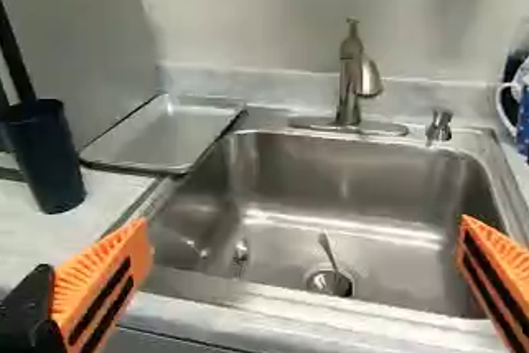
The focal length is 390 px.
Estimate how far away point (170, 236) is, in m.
0.656
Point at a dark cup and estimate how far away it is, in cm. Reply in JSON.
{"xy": [38, 134], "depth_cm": 55.1}
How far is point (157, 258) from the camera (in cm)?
61.6
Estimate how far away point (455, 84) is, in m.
0.856
